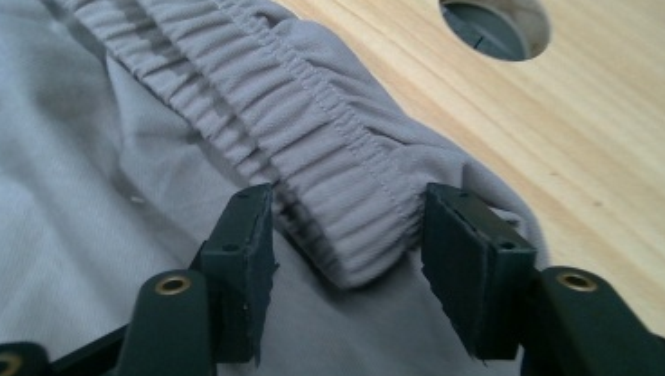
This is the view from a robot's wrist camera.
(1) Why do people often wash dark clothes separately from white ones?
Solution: Dark dye can run in the wash and stain the white clothes.
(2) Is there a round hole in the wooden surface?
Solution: Yes, there is a round hole in the wood near the top right.
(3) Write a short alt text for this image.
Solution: Black gripper fingers on either side of a grey elasticated piece of cloth on a wooden table.
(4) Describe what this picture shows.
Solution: A dark two-fingered gripper is positioned around the gathered elastic edge of a grey piece of fabric lying on a light wooden surface.
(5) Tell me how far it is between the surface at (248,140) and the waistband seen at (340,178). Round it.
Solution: 3 cm
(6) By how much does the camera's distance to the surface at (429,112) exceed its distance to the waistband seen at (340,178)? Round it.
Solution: 4 cm
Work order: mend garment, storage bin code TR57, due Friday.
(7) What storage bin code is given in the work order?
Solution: The storage bin code is TR57.
